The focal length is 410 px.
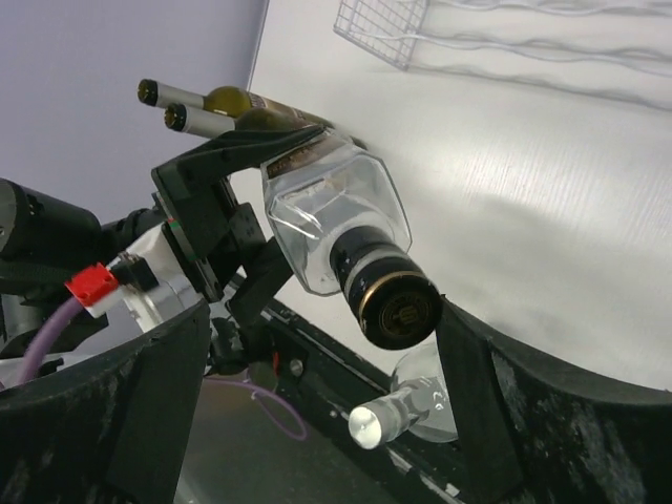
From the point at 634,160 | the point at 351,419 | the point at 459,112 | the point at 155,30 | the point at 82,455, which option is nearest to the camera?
the point at 82,455

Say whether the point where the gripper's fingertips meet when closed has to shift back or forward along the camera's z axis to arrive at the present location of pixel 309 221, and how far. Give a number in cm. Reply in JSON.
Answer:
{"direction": "forward", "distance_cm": 6.2}

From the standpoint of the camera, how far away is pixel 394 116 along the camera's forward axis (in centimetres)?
58.5

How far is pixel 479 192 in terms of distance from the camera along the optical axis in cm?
50.5

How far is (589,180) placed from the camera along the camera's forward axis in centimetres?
42.7

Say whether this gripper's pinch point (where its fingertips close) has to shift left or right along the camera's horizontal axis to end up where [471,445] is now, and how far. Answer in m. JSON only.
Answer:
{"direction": "right", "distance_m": 0.041}

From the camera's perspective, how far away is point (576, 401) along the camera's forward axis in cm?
5.9

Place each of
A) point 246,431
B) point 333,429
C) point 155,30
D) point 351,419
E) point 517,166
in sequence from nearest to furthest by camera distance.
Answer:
point 351,419
point 517,166
point 333,429
point 155,30
point 246,431

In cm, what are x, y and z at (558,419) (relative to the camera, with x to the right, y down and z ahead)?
(3.5, 2.6, 6.4)

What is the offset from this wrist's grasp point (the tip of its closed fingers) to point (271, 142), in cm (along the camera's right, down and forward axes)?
(-4.0, -9.5, 13.0)

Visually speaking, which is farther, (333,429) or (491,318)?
(333,429)

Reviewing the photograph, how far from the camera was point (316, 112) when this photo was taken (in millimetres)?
687

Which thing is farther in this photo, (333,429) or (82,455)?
(333,429)

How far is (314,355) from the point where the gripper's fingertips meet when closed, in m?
0.56

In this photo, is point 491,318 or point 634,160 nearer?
point 634,160

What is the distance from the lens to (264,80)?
0.78m

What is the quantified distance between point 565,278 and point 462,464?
10.55 inches

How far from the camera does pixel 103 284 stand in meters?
0.19

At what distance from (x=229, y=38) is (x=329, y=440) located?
0.76 metres

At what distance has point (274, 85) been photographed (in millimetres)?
759

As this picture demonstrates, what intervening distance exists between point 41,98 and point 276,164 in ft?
1.91

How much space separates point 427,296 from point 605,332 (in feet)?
1.22

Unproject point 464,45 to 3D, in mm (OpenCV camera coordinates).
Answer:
(158, -262, 514)

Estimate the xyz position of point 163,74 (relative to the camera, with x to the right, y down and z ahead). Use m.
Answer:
(-0.319, -0.327, 0.741)

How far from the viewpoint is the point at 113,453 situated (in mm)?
83

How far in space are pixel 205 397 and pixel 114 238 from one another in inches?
27.92

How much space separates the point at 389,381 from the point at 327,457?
0.19m
